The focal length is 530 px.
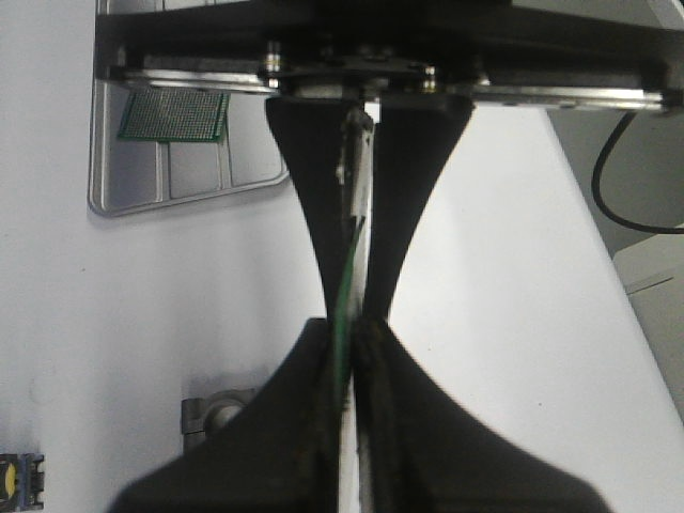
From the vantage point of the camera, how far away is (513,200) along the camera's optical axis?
34.5cm

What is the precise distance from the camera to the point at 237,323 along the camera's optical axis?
32.2 centimetres

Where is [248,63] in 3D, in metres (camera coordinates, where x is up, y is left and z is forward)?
(0.038, 0.021, 0.118)

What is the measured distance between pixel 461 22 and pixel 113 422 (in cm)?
28.6

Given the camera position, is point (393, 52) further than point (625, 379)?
No

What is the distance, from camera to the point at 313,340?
0.327ft

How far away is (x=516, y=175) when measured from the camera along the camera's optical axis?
35.2cm

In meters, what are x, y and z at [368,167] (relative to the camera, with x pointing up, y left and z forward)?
(0.017, -0.007, 0.135)

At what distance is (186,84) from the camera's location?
0.121m

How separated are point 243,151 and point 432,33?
0.900 feet

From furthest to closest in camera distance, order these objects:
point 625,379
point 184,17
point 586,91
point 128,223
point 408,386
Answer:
point 128,223 > point 625,379 > point 586,91 > point 184,17 > point 408,386

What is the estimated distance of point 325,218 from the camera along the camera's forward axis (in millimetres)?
132

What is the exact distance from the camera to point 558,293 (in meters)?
0.318

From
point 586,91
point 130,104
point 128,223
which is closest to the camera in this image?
point 586,91

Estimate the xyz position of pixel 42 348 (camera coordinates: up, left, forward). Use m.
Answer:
(-0.069, 0.182, 0.322)

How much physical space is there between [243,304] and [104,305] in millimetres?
87

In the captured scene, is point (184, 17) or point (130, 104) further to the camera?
point (130, 104)

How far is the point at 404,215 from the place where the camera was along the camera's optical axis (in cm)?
14.3

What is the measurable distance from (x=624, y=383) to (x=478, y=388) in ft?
0.263

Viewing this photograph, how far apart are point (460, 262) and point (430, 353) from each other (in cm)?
6.1

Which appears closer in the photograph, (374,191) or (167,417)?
(374,191)

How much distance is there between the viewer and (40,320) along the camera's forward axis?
0.330 metres

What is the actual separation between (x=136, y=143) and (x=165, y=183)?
0.139ft
